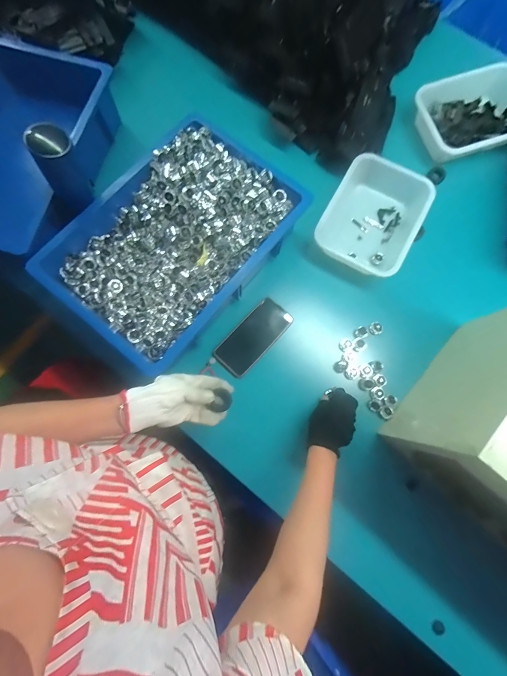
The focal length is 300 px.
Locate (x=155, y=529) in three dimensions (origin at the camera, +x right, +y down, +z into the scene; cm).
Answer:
(-9.1, 17.7, 27.6)

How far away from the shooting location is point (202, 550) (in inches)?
14.77

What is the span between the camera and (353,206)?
0.693 metres

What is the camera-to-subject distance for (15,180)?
0.684 m

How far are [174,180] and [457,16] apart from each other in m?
1.289

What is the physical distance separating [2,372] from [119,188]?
4.433 ft

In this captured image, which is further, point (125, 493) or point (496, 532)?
point (496, 532)

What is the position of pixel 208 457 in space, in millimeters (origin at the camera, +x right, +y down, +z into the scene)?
(-92, 245, 610)

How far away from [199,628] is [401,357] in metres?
0.680

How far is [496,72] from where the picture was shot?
2.332ft

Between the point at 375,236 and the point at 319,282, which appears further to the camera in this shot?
the point at 319,282

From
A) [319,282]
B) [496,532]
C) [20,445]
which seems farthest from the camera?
[319,282]

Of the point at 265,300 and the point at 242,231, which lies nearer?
the point at 242,231

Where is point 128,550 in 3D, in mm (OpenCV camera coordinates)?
(-105, 179, 250)

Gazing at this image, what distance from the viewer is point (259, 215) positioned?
58.3cm

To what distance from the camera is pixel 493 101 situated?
0.762 m

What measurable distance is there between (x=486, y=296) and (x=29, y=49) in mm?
1198

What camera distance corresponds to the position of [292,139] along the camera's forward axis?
714 mm

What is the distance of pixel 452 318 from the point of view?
724 mm

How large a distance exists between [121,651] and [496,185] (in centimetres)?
103.7

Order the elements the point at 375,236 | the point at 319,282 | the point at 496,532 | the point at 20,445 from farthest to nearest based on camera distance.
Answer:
1. the point at 319,282
2. the point at 375,236
3. the point at 496,532
4. the point at 20,445

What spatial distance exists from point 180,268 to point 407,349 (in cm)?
57.5

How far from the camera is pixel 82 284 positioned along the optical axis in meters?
0.585
